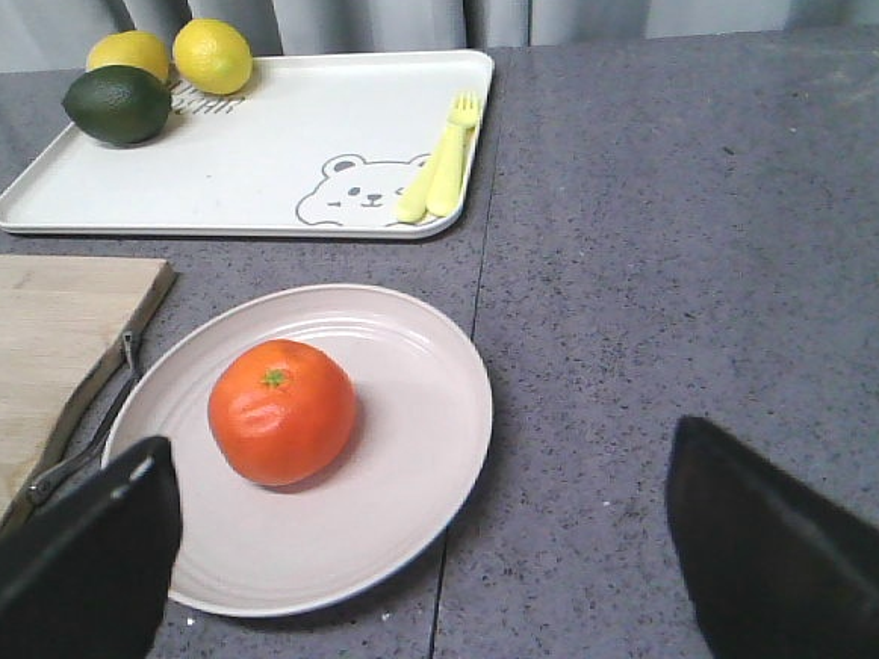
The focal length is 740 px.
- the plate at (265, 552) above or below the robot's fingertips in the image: Below
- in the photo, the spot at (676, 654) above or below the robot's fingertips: Below
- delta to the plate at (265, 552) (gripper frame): Left 3.0 in, down 6.8 in, forward 7.4 in
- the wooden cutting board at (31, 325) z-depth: 18.8 in
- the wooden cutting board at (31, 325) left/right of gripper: Left
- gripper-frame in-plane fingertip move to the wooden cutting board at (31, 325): Left 9.9 in, down 4.9 in
